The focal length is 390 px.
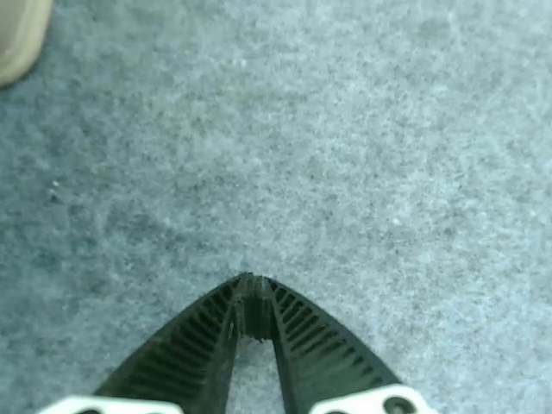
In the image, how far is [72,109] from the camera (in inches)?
4.79

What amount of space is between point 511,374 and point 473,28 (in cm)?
12.3

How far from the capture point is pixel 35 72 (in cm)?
12.1

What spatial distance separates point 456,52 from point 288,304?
10.6cm

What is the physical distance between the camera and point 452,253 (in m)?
0.135

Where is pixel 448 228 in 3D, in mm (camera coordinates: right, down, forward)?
(57, 7, 136)

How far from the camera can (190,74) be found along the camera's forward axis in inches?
4.99

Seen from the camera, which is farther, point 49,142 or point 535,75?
point 535,75

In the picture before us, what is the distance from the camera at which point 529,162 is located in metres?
0.141

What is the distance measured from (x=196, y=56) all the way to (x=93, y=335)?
9.3 centimetres

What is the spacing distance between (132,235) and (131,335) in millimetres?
31

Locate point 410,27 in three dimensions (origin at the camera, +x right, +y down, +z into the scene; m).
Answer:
(0.044, -0.063, 0.137)

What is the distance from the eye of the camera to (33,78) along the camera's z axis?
0.121 meters

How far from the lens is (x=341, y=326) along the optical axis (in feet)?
0.316

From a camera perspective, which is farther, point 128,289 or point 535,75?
point 535,75

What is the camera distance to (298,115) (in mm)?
131

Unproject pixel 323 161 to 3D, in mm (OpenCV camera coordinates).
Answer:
(13, -16, 131)

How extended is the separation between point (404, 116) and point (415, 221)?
0.120ft

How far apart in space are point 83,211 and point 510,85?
0.152 metres

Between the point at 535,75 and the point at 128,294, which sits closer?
the point at 128,294

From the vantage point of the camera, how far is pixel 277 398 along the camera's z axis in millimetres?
125
